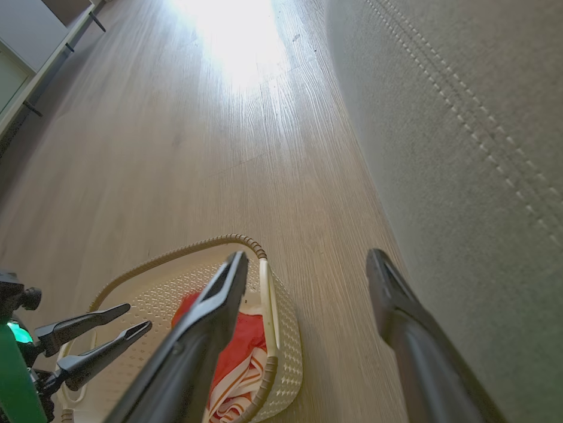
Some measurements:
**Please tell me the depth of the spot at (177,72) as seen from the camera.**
1.178 m.

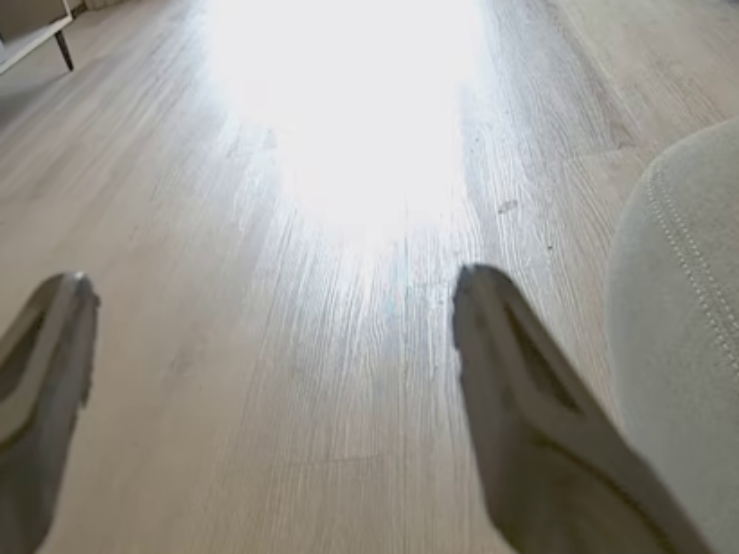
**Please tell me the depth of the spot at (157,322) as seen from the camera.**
1.197 m.

